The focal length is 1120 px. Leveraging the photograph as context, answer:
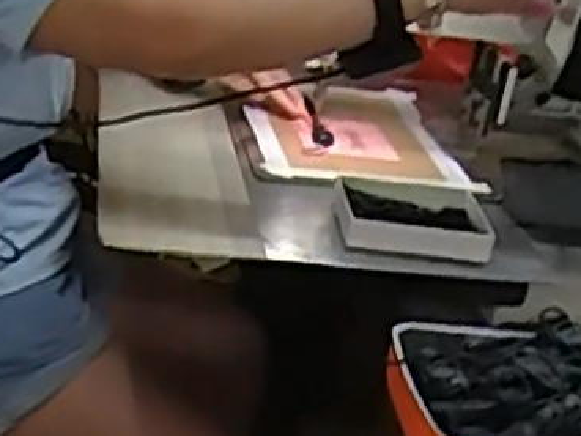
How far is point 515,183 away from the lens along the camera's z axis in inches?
51.43

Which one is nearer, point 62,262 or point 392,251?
point 392,251

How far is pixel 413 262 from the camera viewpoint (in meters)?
1.00

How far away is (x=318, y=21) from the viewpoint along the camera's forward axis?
0.98 meters

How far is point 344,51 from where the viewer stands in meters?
1.01

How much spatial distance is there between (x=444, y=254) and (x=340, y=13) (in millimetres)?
230

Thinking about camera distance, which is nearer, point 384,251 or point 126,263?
point 384,251

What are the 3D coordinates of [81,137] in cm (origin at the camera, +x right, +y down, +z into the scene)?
(-35.7, -13.7, 189.6)

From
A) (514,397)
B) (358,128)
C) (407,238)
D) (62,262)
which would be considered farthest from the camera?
(358,128)

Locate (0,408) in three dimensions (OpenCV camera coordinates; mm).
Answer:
(-293, 193, 1110)

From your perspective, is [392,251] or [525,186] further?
[525,186]

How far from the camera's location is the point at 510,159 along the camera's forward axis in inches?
52.65

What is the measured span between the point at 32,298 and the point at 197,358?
22.8 cm

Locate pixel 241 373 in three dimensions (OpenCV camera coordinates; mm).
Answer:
(-58, 185, 1324)

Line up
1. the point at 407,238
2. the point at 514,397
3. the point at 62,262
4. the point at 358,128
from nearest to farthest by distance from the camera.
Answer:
the point at 514,397, the point at 407,238, the point at 62,262, the point at 358,128

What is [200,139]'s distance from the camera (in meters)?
1.14

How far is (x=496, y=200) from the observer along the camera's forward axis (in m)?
1.20

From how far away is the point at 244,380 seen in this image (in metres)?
1.32

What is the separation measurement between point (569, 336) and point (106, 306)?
0.55 m

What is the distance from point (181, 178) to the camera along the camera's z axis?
3.706ft

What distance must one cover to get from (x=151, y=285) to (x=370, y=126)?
1.103ft

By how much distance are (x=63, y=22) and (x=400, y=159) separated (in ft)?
1.39

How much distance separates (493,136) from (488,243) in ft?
1.14
